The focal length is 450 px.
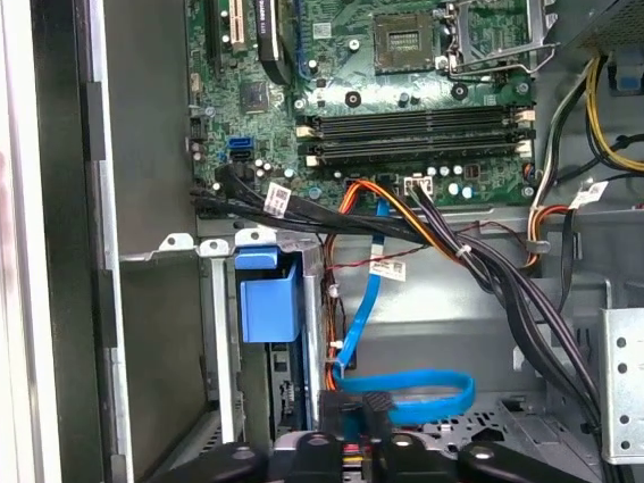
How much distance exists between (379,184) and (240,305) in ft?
0.447

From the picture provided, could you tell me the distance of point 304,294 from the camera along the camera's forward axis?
7.82 inches

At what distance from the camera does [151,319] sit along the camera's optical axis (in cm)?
25.4

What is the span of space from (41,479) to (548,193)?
45.8 centimetres

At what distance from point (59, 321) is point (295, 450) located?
0.118m

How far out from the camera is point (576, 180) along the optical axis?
31.8cm

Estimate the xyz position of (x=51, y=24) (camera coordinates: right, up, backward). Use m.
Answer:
(-0.107, 0.086, -0.176)

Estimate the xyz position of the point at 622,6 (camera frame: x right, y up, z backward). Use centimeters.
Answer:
(15.5, 12.1, -22.8)

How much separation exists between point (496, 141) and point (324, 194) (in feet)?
0.408

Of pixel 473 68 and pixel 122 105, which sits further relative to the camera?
pixel 473 68

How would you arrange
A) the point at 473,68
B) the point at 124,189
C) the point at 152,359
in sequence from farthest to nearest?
the point at 473,68 → the point at 152,359 → the point at 124,189

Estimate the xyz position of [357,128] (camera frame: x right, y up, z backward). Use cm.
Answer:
(2.5, 7.8, -31.4)

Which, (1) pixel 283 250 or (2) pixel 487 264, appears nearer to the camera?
(1) pixel 283 250

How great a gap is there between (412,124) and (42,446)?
0.390 metres

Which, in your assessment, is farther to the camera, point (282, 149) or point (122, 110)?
point (282, 149)

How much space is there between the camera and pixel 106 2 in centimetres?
18.6

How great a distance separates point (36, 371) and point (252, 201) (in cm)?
25.4

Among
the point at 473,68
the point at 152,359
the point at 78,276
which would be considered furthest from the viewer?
the point at 473,68

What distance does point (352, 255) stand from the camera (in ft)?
1.119

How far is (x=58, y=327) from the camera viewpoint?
179mm

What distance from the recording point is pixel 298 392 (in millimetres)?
198

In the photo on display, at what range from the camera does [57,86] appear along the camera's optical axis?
17.6 centimetres

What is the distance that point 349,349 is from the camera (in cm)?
27.1
